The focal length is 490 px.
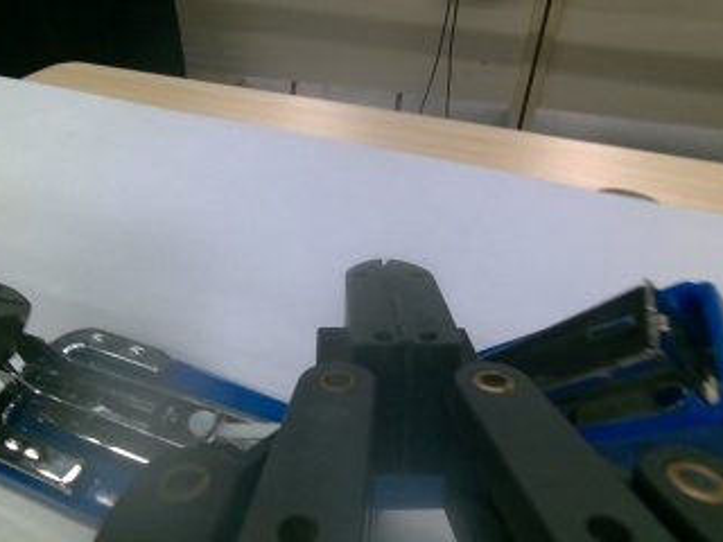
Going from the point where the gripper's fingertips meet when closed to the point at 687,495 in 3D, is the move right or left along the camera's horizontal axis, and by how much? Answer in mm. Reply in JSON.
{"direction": "right", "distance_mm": 29}

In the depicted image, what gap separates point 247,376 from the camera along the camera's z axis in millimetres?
188

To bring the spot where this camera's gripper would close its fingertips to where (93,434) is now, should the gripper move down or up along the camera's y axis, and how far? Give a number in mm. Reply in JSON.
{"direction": "down", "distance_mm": 44}

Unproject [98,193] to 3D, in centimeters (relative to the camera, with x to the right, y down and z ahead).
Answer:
(-15.5, -4.6, 28.1)

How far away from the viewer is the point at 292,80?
4.733 ft

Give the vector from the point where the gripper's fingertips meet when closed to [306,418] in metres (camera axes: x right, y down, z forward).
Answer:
(-0.011, 0.012, -0.052)

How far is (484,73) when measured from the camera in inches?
52.09

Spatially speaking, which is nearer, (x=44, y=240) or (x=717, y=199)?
(x=44, y=240)

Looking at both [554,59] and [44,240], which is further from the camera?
[554,59]

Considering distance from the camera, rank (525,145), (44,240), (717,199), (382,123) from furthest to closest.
(382,123)
(525,145)
(717,199)
(44,240)

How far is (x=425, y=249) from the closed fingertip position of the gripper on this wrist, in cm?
13.6

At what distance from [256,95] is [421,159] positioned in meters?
0.202

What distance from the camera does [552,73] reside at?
1.292 meters

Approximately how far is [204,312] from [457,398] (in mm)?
165

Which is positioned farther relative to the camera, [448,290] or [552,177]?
[552,177]

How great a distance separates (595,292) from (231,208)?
7.38 inches

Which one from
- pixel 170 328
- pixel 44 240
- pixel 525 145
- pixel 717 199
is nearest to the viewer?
pixel 170 328

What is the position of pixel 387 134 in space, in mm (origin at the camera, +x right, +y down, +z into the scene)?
(20, -106, 382)

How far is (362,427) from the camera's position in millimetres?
59

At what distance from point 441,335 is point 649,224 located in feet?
0.756

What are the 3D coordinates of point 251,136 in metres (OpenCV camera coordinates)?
(-0.075, -0.092, 0.331)

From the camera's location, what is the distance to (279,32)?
1.361m

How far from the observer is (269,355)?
0.195m

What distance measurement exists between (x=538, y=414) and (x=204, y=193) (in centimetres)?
25.4

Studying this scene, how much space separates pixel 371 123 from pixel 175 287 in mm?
234

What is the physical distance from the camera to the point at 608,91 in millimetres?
1290

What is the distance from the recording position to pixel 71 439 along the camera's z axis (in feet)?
0.482
